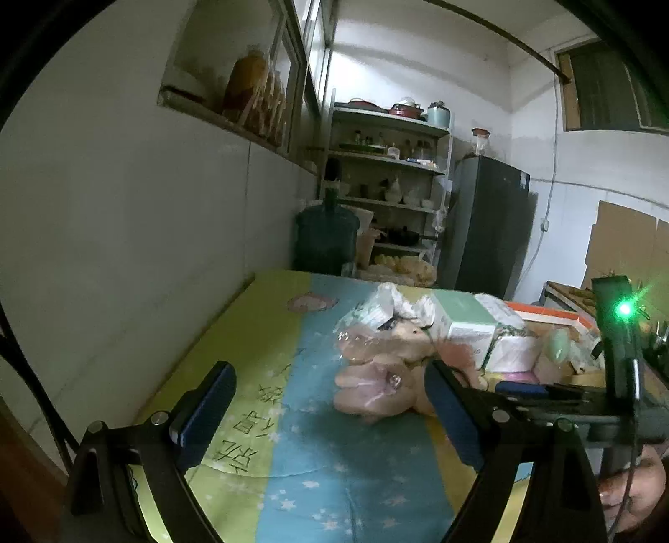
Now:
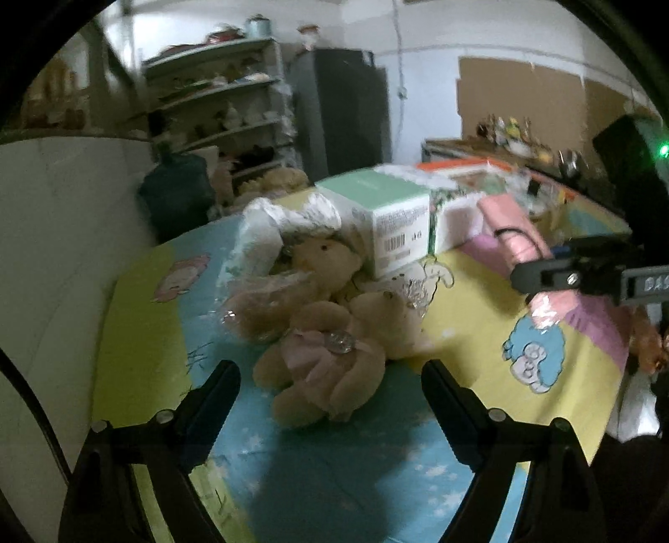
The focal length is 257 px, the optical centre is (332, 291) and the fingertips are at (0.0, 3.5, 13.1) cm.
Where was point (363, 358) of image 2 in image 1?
[400, 395]
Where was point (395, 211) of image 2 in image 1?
[467, 328]
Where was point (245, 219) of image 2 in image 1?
[377, 291]
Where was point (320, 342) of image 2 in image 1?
[383, 375]
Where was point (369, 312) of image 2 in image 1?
[418, 376]
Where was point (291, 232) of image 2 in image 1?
[399, 313]
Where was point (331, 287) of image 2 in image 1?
[407, 356]
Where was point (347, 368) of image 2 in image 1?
[387, 394]
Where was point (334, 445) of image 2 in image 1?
[355, 434]
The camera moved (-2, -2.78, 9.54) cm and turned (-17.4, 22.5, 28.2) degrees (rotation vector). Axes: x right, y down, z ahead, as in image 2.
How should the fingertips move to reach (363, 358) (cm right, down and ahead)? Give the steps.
Match in image 1: (400, 395)
Lens distortion: too large to triangulate
Estimated depth ≈ 12.1 cm
Right of the camera = (x − centre x) × depth ÷ focal length = (363 − 332) × 12.1 ÷ 257 = 1.5 cm
Down from the camera = (y − centre y) × depth ÷ focal length = (358 − 291) × 12.1 ÷ 257 = 3.2 cm
From the fingertips = (right, down, depth) − fingertips = (1.5, 3.2, 12.1) − (0.0, 3.5, 13.1) = (1.5, -0.3, -1.0) cm
Between the fingers? yes
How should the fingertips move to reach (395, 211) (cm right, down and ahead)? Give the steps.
Match in image 1: (467, 328)
Lens distortion: too large to triangulate
Estimated depth ≈ 17.9 cm
Right of the camera ≈ 4.7 cm
Down from the camera ≈ -5.9 cm
From the fingertips = (right, down, depth) − fingertips = (4.7, -5.9, 17.9) − (0.0, 3.5, 13.1) = (4.7, -9.4, 4.8) cm
Between the fingers? no
